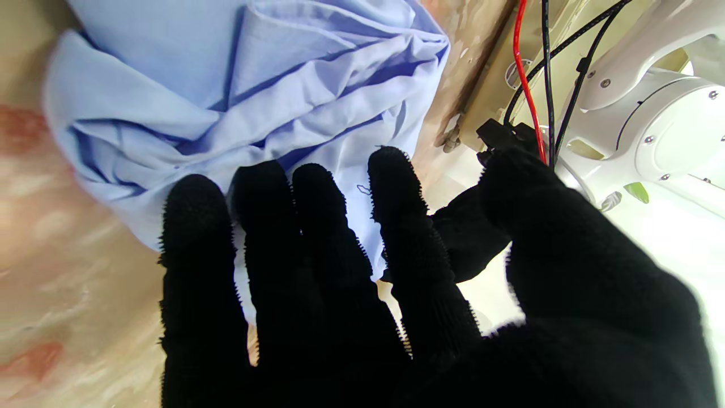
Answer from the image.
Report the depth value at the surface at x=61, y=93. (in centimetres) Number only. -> 8.0
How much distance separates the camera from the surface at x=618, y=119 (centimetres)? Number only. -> 24.4
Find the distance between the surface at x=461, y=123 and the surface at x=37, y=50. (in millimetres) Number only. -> 508
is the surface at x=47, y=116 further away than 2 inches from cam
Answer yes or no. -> yes
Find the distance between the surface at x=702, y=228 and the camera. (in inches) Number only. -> 31.7
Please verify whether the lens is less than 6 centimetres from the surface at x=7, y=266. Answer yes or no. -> no
